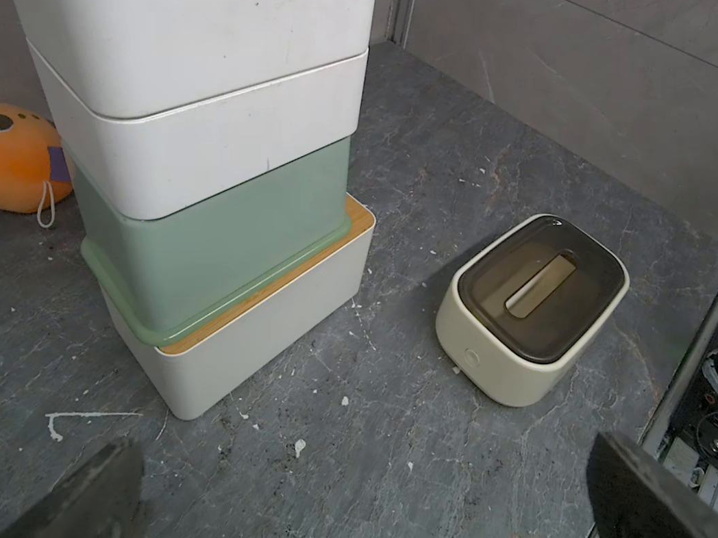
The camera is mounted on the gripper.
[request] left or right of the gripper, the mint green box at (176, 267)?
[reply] Left.
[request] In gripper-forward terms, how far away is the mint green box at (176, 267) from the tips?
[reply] About 177 millimetres.
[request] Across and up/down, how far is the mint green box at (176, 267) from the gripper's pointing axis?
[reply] Left: 119 millimetres and down: 71 millimetres.
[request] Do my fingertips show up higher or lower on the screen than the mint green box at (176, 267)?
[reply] Lower.
